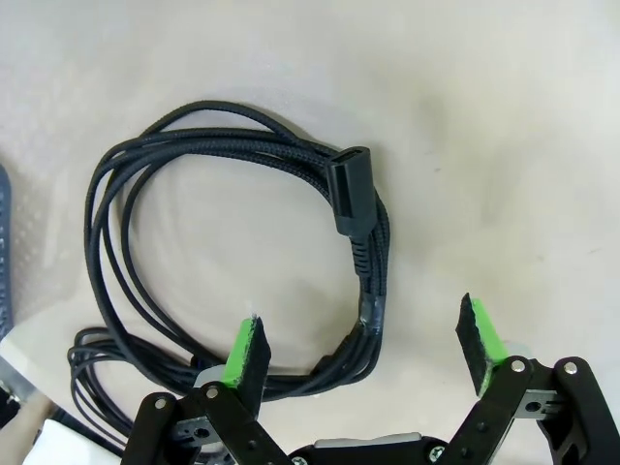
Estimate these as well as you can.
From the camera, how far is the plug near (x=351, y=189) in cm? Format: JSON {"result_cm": 12.1}
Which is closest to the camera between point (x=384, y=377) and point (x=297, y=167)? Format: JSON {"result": "point (x=297, y=167)"}
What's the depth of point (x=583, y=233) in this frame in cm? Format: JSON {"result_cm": 14.6}
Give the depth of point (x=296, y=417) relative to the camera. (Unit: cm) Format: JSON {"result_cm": 23.2}
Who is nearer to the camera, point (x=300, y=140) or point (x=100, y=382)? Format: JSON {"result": "point (x=300, y=140)"}
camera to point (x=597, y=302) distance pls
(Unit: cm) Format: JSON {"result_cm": 16.1}
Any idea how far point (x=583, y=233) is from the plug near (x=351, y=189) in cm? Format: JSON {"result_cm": 13.2}
